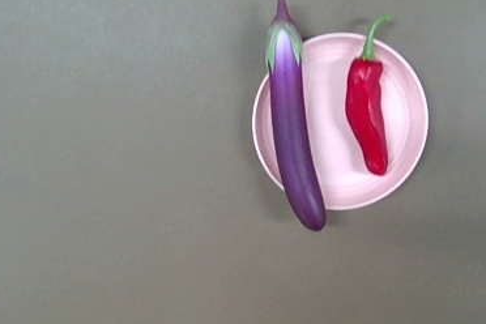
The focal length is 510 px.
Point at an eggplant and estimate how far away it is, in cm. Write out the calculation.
Position in the image: (293, 136)
Endpoints: (276, 9), (306, 226)
Size in pixels = √((306 − 276)² + (226 − 9)²) = 219 px
Actual size ≈ 23.6 cm
Distance = focal length × actual size / size in pixels = 510 × 23.6 / 219 = 55.0 cm
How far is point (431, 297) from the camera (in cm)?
64.5
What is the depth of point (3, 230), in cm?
62.9
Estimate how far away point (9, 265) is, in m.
0.640
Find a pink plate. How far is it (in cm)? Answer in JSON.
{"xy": [397, 148], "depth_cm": 59.3}
